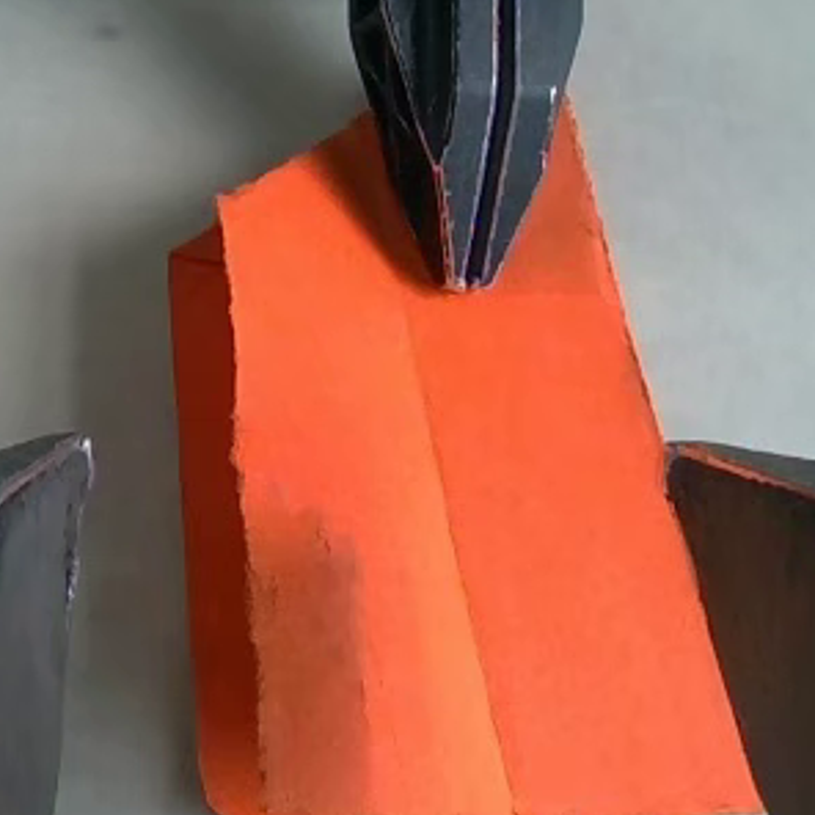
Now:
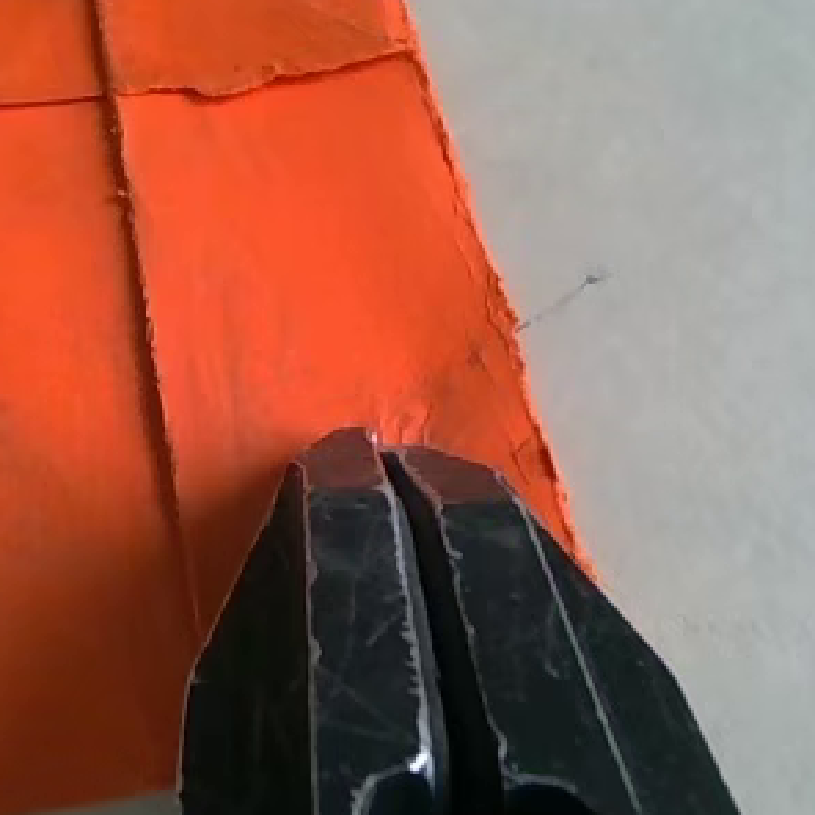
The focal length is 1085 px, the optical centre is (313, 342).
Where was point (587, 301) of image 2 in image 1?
hidden
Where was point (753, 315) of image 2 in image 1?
out of view
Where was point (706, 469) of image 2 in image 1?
hidden
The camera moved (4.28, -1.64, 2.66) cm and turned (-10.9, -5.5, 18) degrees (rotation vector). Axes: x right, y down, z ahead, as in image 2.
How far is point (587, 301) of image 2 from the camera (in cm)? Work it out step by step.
Match in image 1: hidden, so can't triangulate
Depth ≈ 11.9 cm
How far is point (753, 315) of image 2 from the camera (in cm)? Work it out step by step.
Match in image 1: out of view, so can't triangulate
Depth ≈ 11.9 cm
